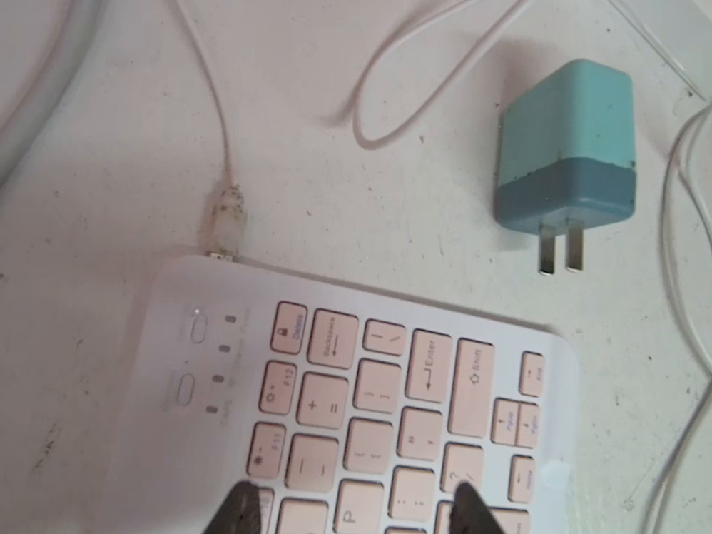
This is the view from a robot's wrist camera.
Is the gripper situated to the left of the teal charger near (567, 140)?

yes

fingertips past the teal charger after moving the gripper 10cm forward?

yes

